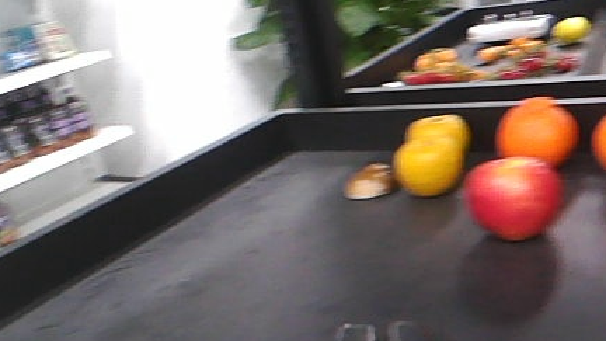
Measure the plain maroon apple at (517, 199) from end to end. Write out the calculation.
Actual span ≈ 10.0 cm
Opposite edges: (466, 199), (561, 199)
Apparent span = 561 - 466 = 95 px
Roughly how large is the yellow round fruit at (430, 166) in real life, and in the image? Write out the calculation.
Actual span ≈ 9.0 cm
Opposite edges: (393, 166), (462, 166)
Apparent span = 462 - 393 = 69 px
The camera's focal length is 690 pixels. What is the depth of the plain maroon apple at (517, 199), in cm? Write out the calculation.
Depth = focal length * actual span / apparent span = 690 * 10.0 / 95 = 72.6 cm
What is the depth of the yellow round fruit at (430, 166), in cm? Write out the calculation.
Depth = focal length * actual span / apparent span = 690 * 9.0 / 69 = 90.0 cm
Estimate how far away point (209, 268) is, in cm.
82.2
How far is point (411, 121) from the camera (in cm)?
106.9
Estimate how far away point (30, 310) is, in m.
0.801
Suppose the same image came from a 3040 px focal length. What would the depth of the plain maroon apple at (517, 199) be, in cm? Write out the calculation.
Depth = focal length * actual span / apparent span = 3040 * 10.0 / 95 = 320.0 cm
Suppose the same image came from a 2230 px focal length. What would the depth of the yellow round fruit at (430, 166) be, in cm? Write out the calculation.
Depth = focal length * actual span / apparent span = 2230 * 9.0 / 69 = 290.9 cm
